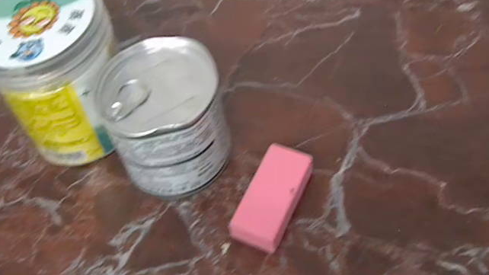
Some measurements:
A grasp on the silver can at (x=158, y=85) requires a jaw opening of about 65 millimeters.
